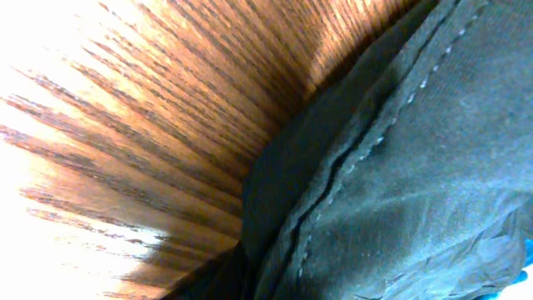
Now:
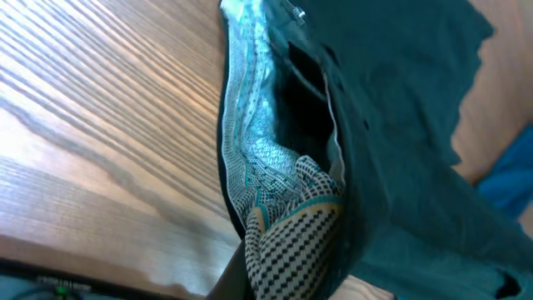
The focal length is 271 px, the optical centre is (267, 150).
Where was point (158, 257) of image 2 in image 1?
out of view
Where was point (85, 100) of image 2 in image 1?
out of view
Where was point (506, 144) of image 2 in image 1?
out of view
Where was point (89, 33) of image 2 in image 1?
out of view
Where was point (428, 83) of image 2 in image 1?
out of view
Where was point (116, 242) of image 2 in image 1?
out of view
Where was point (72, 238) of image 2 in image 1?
out of view
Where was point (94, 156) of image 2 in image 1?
out of view
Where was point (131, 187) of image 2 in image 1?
out of view
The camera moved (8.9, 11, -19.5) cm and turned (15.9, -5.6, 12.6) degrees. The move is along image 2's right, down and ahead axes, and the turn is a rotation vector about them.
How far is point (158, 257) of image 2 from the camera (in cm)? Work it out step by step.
Match in image 1: out of view, so can't triangulate
Depth by eye ≈ 30.4 cm
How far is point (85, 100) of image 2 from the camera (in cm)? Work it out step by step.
Match in image 1: out of view, so can't triangulate
Depth by eye ≈ 23.7 cm
